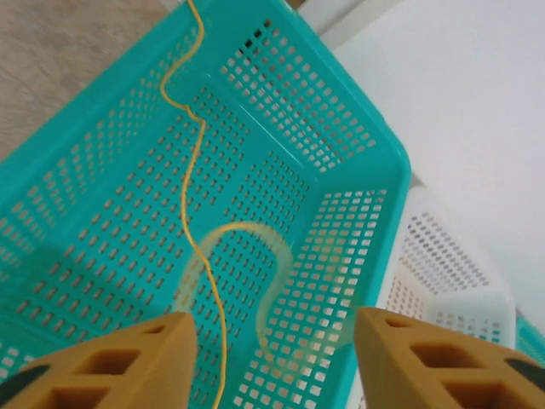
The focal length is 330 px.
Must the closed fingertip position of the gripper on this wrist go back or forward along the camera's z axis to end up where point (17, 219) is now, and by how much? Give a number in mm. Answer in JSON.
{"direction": "forward", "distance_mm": 80}

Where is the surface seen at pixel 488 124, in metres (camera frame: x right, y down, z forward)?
(0.258, -0.091, 0.386)

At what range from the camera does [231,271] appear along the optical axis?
12.70 inches

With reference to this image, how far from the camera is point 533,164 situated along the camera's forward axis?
0.395m

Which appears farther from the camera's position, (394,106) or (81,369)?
(394,106)

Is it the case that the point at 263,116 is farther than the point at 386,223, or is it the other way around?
the point at 263,116

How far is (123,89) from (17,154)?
0.068m

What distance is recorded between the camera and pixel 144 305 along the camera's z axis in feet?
0.884

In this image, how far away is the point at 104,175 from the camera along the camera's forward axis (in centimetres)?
26.6

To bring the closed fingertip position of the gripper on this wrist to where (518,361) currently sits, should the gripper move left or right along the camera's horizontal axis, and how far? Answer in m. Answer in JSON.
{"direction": "right", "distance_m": 0.046}

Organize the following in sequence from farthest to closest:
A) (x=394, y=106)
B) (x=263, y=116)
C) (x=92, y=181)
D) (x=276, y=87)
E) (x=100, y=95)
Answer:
(x=394, y=106) > (x=263, y=116) > (x=276, y=87) > (x=92, y=181) > (x=100, y=95)

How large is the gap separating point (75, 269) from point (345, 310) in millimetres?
219

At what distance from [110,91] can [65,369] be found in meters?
0.165

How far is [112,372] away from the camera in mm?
73

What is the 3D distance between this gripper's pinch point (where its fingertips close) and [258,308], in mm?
246

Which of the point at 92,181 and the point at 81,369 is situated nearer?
the point at 81,369

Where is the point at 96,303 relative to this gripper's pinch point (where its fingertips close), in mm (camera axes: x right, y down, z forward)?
(-132, 43, 156)

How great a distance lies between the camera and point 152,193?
0.289 meters

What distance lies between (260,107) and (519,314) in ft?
1.486

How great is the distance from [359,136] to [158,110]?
20.4cm

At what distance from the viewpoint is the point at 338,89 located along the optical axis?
1.058 ft

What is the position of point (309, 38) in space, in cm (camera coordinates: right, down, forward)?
(3.6, -14.7, 29.7)

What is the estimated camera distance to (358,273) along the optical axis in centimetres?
31.0

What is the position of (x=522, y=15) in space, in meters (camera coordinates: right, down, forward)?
(0.229, -0.169, 0.298)

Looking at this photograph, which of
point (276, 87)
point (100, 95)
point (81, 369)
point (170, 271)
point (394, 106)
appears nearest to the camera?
point (81, 369)

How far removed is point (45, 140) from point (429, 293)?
50.9 cm

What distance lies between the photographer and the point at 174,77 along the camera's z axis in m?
0.276
